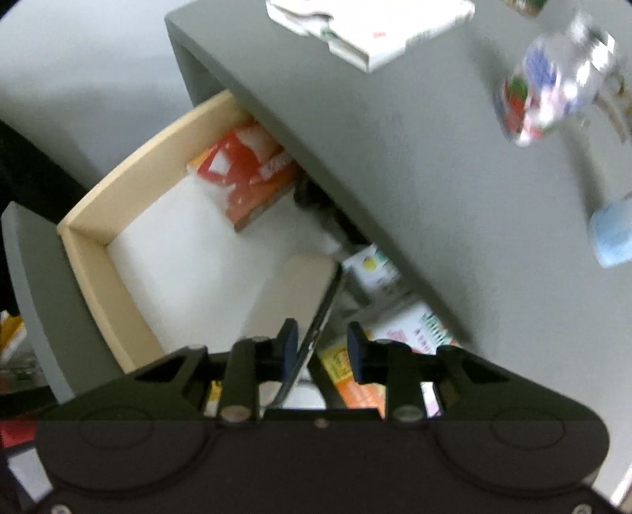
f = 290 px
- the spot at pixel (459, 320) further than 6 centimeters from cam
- Yes
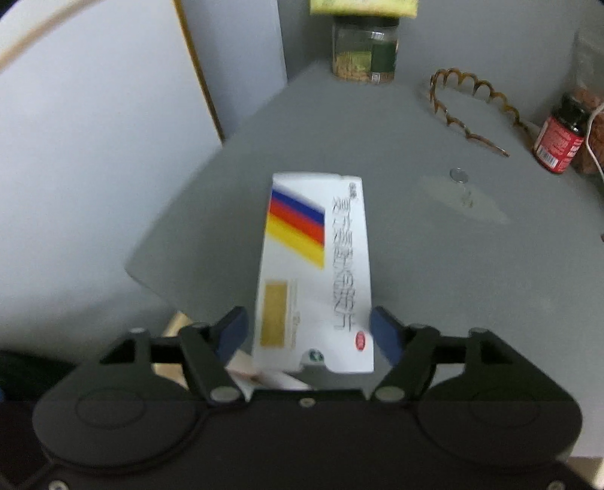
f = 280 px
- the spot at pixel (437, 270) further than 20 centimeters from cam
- No
